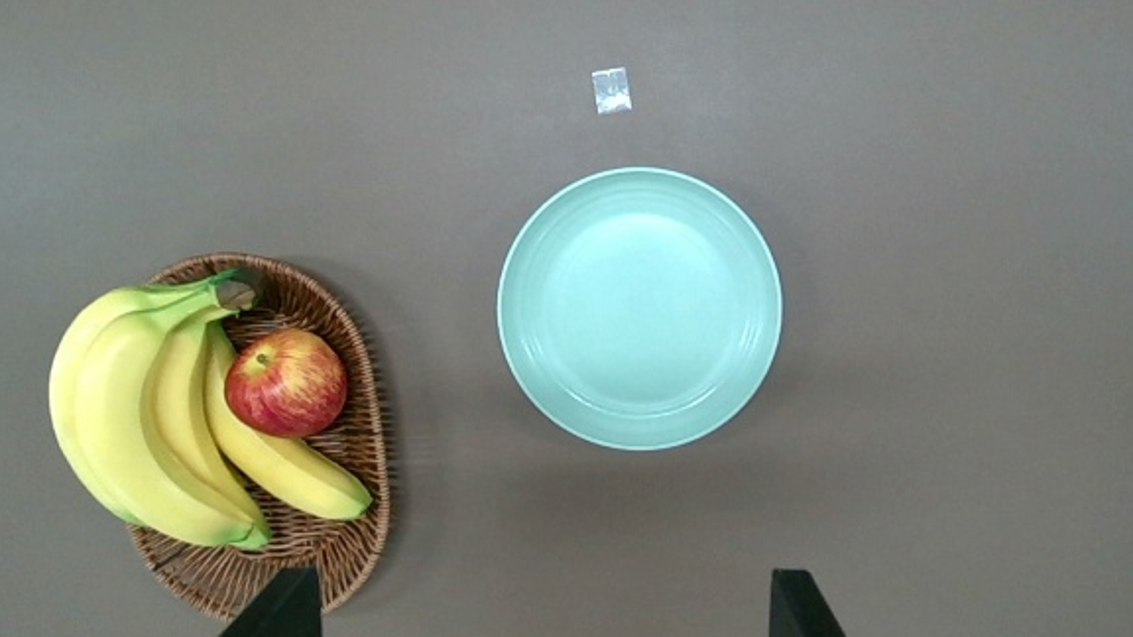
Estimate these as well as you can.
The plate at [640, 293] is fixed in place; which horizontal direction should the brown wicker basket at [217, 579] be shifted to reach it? right
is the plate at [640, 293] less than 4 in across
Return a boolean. False
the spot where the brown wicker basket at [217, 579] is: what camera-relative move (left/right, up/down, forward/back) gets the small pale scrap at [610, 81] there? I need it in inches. 11.8 to the left; 14.5 down; 1.6 forward
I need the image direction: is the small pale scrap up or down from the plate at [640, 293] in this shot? up
